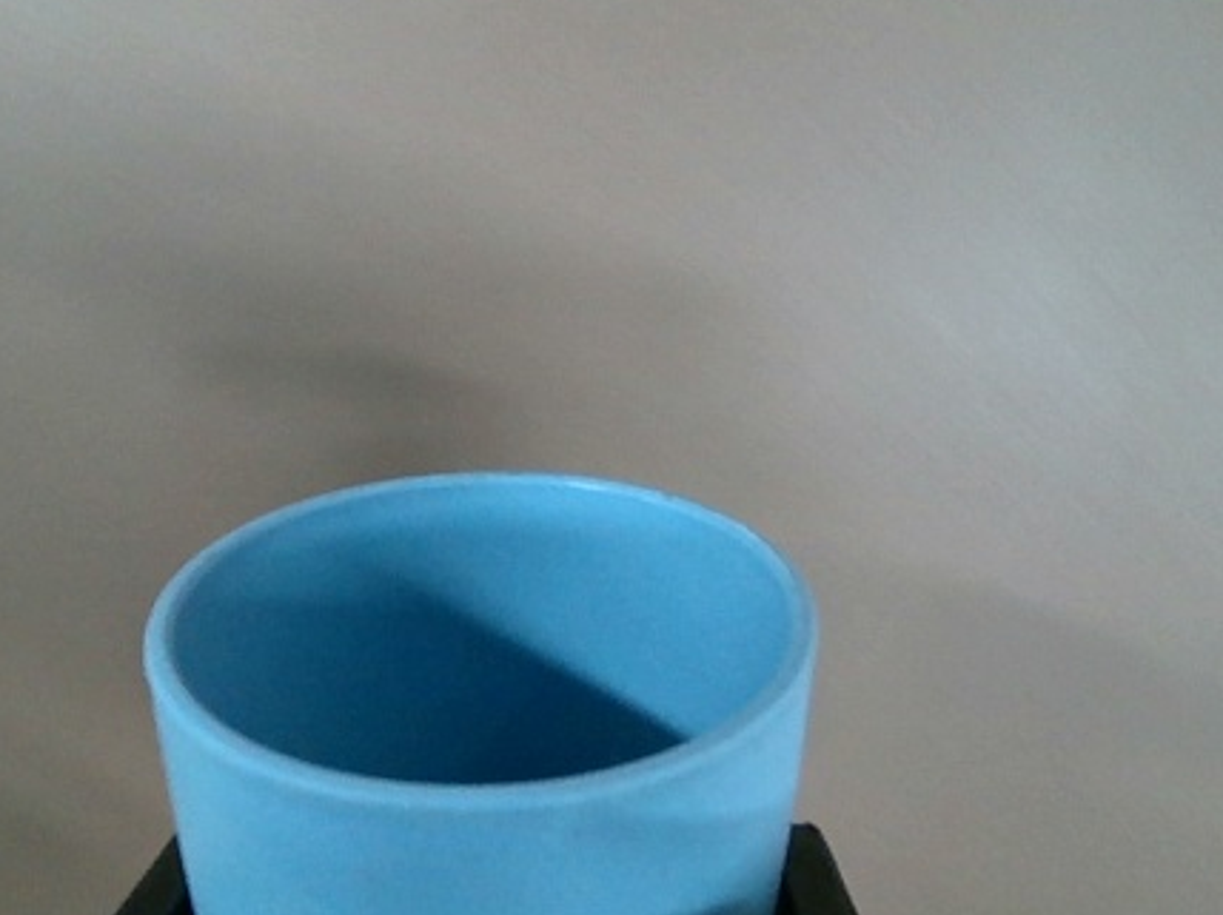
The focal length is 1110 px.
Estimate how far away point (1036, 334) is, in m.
0.253
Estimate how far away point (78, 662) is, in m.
0.297
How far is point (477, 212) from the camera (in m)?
0.264
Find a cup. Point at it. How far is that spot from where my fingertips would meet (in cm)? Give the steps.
Where the fingertips would meet: at (498, 865), depth ≈ 16.4 cm
Cup: at (480, 714), depth ≈ 17.3 cm
Ahead = object depth - fingertip depth = 17.3 - 16.4 = 0.9 cm
Right of the fingertips ≈ -0.3 cm
Down from the fingertips ≈ -2.1 cm
Distance = sqrt(ahead^2 + right^2 + down^2) = sqrt(0.9^2 + (-0.3)^2 + (-2.1)^2) = 2.3 cm
